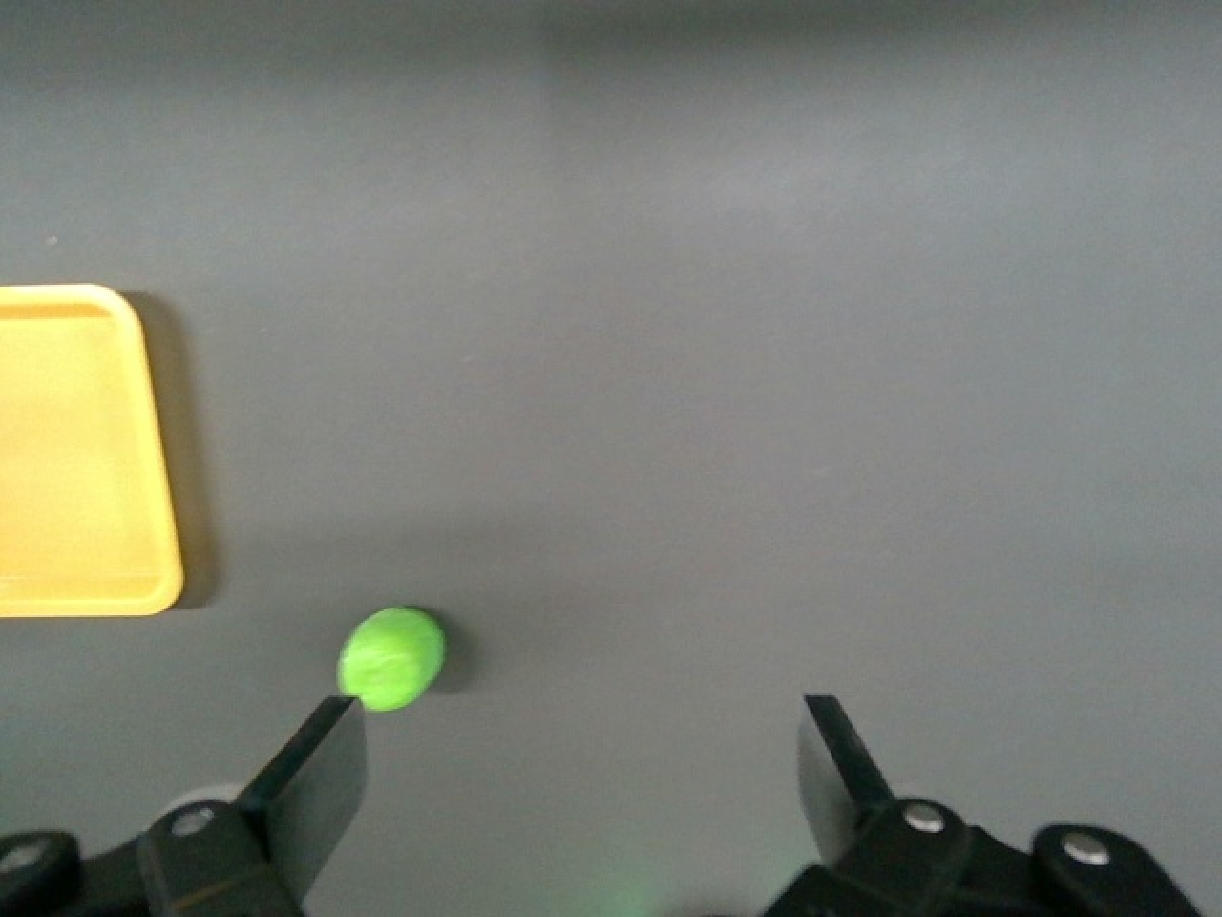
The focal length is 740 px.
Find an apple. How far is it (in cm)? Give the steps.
Location: (392, 658)
Edges: (353, 632), (432, 683)
Apparent size = sqrt((432 - 353)^2 + (683 - 632)^2) = 94 px
Physical size ≈ 7.4 cm
Distance = focal length * physical size / apparent size = 740 * 7.4 / 94 = 58.3 cm
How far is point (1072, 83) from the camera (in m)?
0.518
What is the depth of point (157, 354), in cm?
58.2
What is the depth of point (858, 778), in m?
0.117
